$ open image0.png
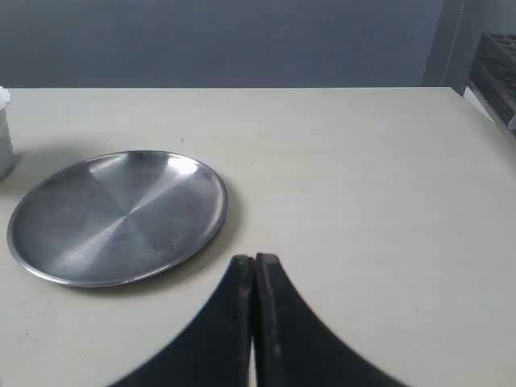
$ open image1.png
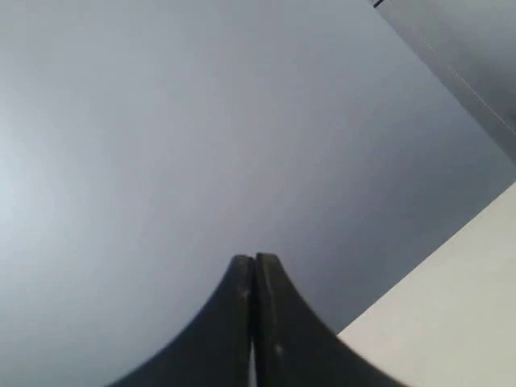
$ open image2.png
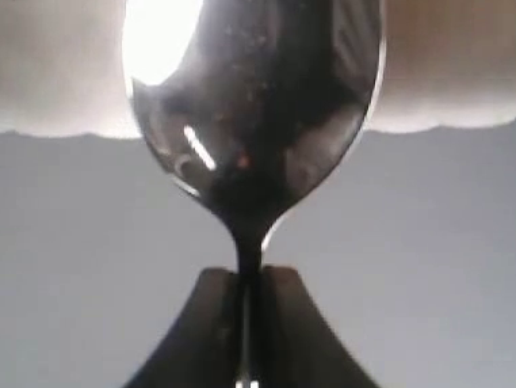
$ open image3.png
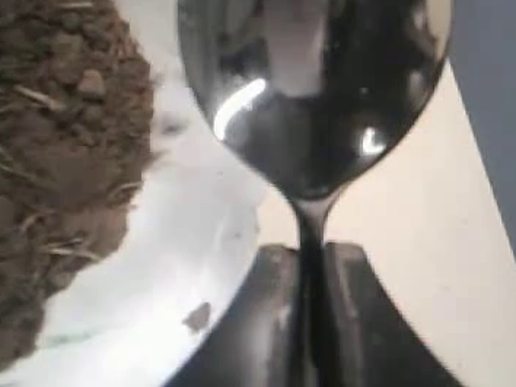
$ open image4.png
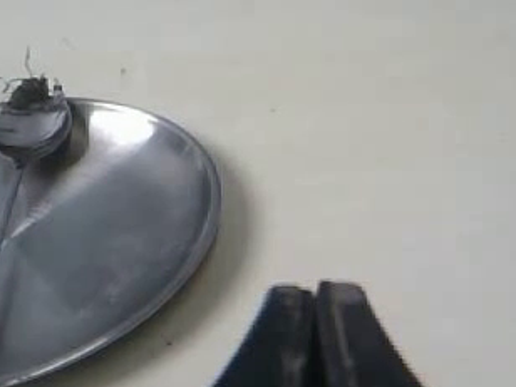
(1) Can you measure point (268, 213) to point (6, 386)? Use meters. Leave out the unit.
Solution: 0.147
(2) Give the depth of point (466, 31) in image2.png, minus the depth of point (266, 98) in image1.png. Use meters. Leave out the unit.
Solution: -0.824
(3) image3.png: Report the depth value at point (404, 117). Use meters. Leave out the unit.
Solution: 0.109
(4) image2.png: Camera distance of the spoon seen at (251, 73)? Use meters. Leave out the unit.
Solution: 0.105
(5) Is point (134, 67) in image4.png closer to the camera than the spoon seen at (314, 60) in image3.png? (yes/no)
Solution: No.
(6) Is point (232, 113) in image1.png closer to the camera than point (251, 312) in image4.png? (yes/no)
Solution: No.
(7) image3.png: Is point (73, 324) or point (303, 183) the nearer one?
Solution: point (303, 183)
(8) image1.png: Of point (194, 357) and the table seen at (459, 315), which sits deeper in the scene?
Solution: table seen at (459, 315)
